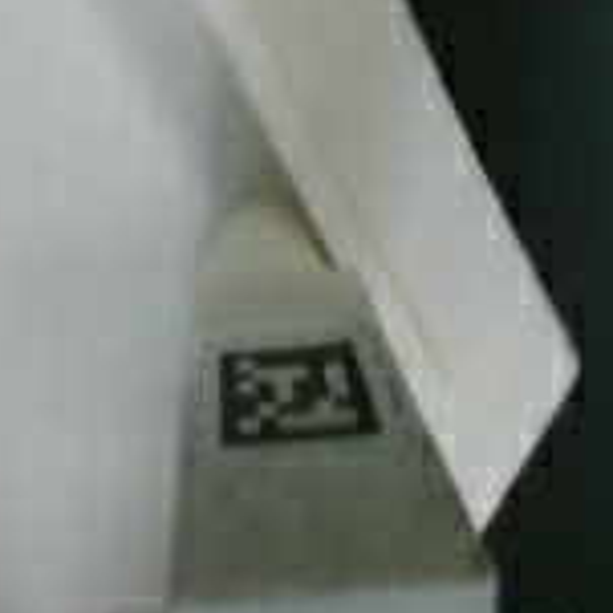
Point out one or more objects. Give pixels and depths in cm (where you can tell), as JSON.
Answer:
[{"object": "tagged leg", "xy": [302, 493]}, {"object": "white slab", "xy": [407, 209], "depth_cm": 12.7}]

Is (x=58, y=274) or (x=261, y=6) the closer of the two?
(x=261, y=6)

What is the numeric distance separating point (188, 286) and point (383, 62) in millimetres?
55

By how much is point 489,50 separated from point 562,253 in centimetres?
3.6

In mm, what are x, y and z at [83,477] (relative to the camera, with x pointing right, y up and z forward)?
(-54, -23, 152)

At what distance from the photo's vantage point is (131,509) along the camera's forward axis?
0.508 ft

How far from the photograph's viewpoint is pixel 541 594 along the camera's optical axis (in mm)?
180

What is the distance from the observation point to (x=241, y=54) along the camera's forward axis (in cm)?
11.8

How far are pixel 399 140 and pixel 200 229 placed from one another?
0.048m

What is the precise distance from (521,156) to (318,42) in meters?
0.064

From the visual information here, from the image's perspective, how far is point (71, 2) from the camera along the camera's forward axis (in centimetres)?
13.5

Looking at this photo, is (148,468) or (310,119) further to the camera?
(148,468)

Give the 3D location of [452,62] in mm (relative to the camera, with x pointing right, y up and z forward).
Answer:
(34, 32, 153)

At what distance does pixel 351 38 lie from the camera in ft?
0.396

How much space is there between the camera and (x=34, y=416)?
147mm

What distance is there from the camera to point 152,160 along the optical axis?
14.3 centimetres

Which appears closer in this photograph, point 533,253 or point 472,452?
point 472,452

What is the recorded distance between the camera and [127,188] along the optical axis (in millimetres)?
143
